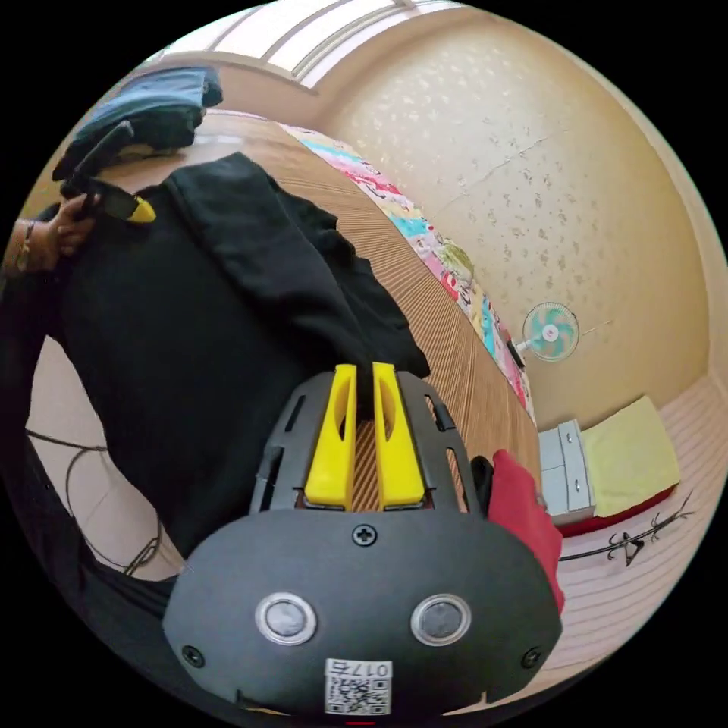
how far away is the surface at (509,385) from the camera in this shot It's roughly 93.1 cm from the lens.
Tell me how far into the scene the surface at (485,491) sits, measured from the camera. It's about 35.2 cm away.
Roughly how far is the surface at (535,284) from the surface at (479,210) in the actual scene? About 71.7 cm apart.
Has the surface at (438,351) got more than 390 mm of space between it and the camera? yes
